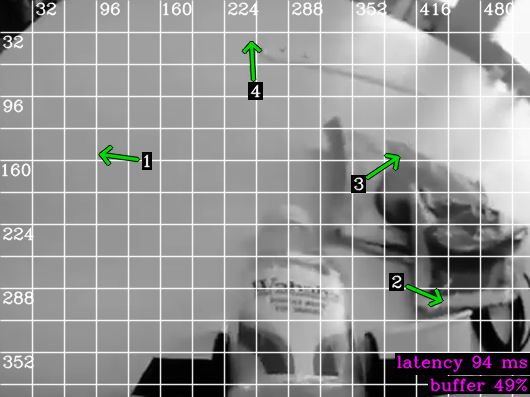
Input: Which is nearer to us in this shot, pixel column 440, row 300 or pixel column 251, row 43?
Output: pixel column 440, row 300
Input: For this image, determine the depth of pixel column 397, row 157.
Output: about 25.8 cm
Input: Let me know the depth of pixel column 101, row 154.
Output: about 19.8 cm
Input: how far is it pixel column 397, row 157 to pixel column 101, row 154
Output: about 27.1 cm
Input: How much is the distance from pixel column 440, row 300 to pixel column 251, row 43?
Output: about 37.9 cm
